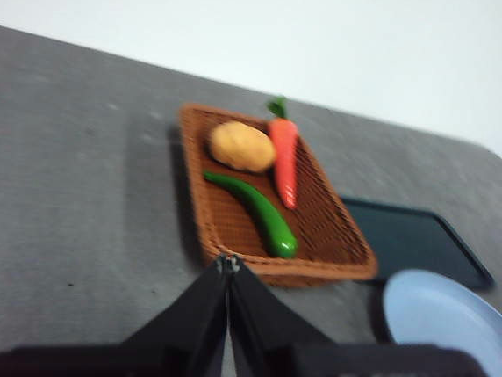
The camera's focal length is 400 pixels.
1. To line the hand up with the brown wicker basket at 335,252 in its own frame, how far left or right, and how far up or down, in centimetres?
It's 12.3 centimetres to the right and 15.9 centimetres down in the gripper's frame.
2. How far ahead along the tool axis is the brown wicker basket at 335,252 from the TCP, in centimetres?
Approximately 29.8 centimetres.
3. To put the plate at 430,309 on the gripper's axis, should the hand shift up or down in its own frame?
In the gripper frame, the vertical direction toward the plate at 430,309 is down.
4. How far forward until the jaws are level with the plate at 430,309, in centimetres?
29.3 centimetres more.
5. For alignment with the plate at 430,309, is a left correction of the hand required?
No
